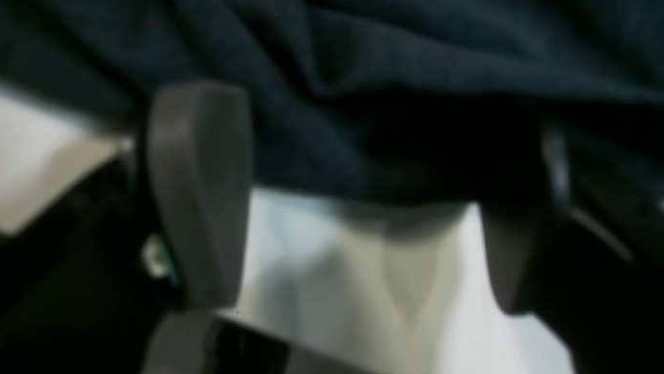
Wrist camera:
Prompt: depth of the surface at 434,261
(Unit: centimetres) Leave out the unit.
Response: 12.4

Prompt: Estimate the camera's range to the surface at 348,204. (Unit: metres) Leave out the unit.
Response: 0.126

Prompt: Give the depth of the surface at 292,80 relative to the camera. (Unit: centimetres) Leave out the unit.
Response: 11.2

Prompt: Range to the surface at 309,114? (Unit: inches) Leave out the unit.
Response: 4.4

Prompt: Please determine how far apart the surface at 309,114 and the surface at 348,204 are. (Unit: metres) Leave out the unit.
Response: 0.026

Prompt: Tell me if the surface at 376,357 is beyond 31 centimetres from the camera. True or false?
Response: false

